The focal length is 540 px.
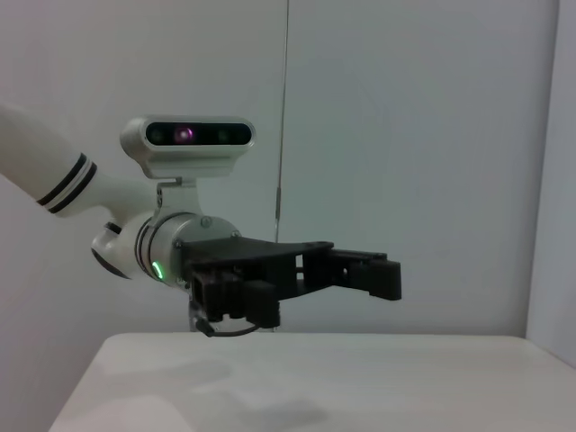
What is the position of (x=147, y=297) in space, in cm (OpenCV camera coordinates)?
(-20.6, 11.2, 76.7)

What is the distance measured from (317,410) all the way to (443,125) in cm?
44.2

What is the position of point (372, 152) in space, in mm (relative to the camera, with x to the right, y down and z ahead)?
(111, -92, 778)

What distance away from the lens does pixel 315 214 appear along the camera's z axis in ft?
2.553

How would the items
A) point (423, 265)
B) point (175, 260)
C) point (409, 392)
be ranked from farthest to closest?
point (423, 265) > point (409, 392) > point (175, 260)

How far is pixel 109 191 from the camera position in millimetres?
475

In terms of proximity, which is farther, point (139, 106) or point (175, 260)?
point (139, 106)

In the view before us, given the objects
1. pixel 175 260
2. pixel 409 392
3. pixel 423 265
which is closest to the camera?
pixel 175 260

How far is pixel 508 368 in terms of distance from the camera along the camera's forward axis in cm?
70.8

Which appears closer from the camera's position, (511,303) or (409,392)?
(409,392)

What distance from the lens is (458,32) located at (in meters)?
0.772

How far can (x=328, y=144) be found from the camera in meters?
0.765

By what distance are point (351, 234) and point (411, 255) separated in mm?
98

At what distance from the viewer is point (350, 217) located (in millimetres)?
786

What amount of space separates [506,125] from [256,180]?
14.67 inches

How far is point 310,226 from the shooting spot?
77.9 cm

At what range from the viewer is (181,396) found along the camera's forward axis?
22.75 inches

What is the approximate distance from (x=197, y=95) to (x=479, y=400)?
51.1 cm

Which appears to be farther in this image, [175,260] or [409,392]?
[409,392]

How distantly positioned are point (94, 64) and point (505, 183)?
23.61 inches

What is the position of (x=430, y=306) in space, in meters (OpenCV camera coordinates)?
(0.206, 0.135, 0.824)

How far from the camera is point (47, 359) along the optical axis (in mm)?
765

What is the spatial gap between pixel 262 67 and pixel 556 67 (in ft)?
1.370
